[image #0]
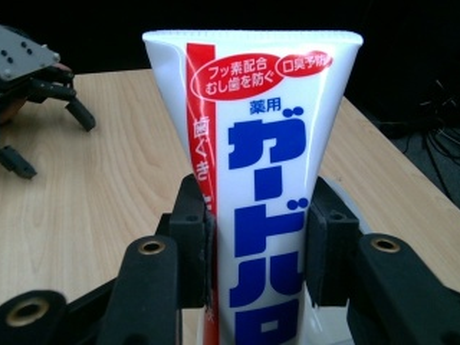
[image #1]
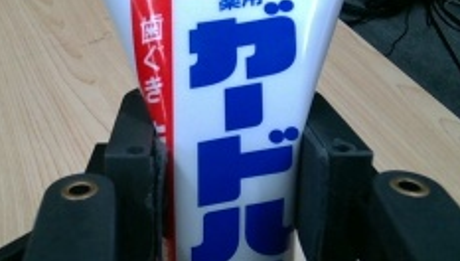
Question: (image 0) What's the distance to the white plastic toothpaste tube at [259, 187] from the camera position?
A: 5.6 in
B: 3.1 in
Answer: B

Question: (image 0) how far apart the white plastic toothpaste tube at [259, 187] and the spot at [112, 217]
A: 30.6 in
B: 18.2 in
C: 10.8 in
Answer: C

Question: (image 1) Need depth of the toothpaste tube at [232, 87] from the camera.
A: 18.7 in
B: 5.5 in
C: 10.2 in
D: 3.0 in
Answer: D

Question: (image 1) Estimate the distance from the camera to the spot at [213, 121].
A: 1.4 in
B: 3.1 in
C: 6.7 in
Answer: B

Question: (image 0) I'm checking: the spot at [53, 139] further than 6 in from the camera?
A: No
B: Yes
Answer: B

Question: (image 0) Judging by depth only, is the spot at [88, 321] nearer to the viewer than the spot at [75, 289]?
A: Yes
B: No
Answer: A

